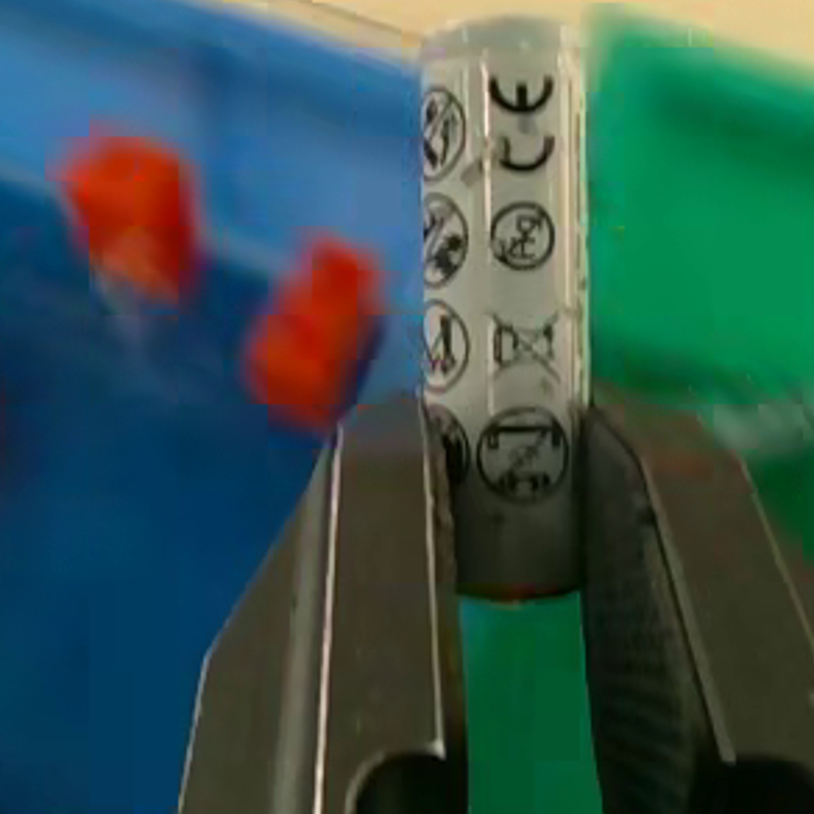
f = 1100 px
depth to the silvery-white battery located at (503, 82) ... 9 cm
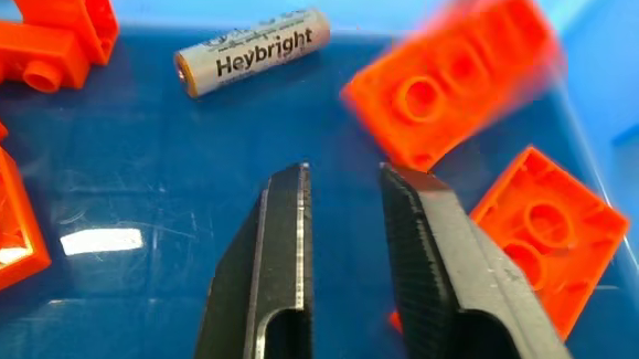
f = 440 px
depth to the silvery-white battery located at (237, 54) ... 14 cm
